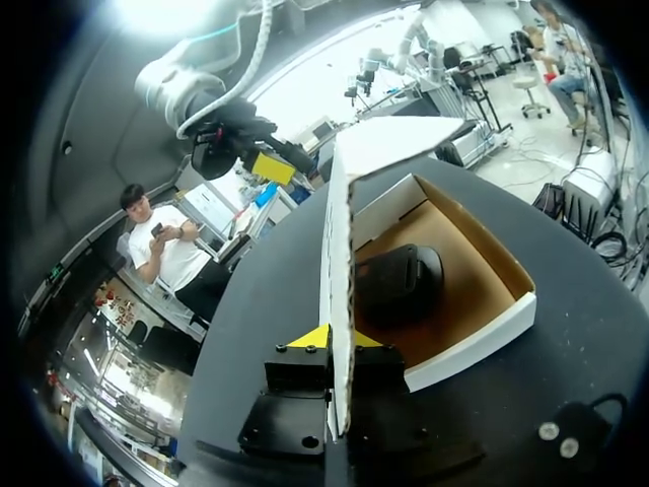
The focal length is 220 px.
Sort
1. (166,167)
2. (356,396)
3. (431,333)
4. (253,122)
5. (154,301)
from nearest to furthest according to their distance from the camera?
1. (356,396)
2. (431,333)
3. (253,122)
4. (154,301)
5. (166,167)

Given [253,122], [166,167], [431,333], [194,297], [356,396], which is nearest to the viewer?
[356,396]

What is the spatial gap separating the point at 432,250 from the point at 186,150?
5185 millimetres

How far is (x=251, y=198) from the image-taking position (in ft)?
14.05

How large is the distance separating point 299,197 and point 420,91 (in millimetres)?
3060

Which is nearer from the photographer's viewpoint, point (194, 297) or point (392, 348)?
point (392, 348)

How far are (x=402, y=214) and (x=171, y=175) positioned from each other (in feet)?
16.50

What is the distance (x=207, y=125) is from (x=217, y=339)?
0.46 m

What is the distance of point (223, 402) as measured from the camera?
0.24 m

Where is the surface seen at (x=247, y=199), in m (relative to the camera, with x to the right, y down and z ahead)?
(-1.873, -1.122, 4.311)

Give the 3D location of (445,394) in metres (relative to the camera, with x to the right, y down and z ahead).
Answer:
(0.074, 0.094, 0.103)

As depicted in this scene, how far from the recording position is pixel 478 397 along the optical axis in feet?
0.28

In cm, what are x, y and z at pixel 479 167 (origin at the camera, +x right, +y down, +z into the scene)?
(116.8, -66.7, 133.4)

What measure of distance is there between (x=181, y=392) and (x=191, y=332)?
1030 millimetres

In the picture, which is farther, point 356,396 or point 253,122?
point 253,122

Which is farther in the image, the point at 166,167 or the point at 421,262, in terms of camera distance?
the point at 166,167

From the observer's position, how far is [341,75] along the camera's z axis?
10.694ft

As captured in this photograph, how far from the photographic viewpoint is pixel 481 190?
20.2 cm

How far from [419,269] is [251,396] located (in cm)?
25.8

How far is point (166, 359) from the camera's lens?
109.9 cm

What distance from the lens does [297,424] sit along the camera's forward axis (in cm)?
4.8

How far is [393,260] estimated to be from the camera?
197 mm

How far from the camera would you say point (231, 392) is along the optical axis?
0.25 m
